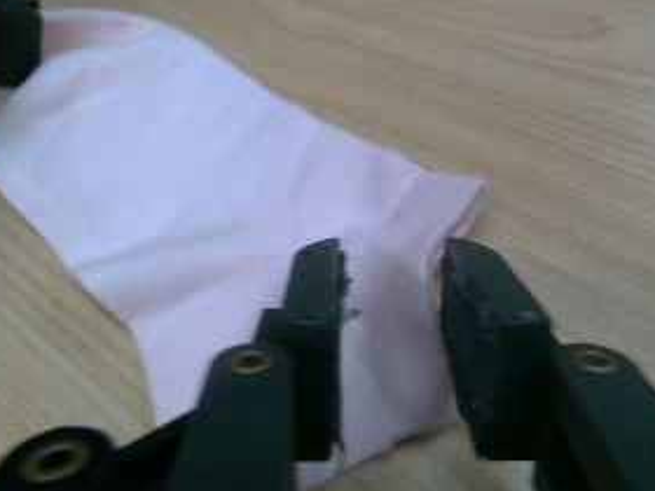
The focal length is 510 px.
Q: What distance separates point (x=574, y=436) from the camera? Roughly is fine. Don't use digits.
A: Six centimetres.
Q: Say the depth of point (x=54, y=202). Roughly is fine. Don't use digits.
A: Sixteen centimetres.
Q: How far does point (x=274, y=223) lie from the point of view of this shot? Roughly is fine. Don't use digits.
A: Thirteen centimetres.
